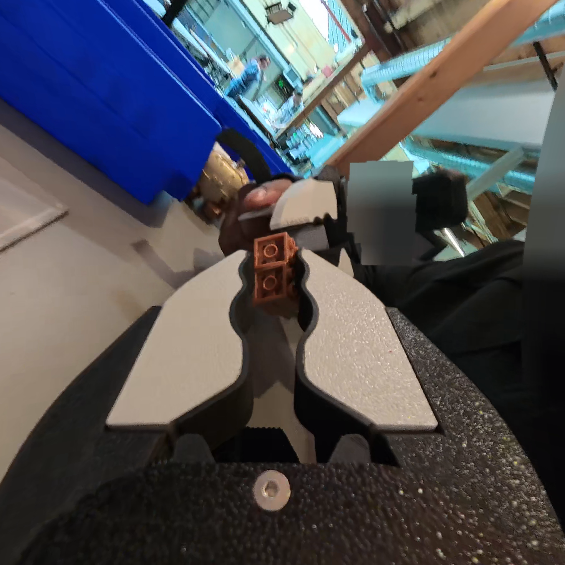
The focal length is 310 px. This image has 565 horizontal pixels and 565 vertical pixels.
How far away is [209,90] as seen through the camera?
40.1cm

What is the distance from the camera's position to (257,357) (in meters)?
0.269

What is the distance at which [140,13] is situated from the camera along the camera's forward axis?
1.134 ft

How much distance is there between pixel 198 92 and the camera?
0.401 m

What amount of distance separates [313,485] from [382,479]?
1.1 centimetres

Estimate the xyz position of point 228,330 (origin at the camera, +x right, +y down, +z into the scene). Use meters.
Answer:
(-0.015, 0.013, 0.085)

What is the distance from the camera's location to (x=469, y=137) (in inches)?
134.53

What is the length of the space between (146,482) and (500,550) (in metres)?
0.053

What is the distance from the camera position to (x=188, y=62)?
380 mm

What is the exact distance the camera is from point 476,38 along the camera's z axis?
1438mm

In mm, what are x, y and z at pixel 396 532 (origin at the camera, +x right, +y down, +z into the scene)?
(16, 36, 45)

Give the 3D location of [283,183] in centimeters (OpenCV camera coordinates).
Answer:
(0.1, -6.7, 21.0)

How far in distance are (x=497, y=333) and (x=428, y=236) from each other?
0.663 metres

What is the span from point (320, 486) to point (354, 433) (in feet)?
0.055

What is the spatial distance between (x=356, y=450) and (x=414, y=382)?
0.075 feet

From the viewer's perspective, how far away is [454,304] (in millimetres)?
371

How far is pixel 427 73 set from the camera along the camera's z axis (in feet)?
4.936

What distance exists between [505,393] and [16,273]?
0.333 meters
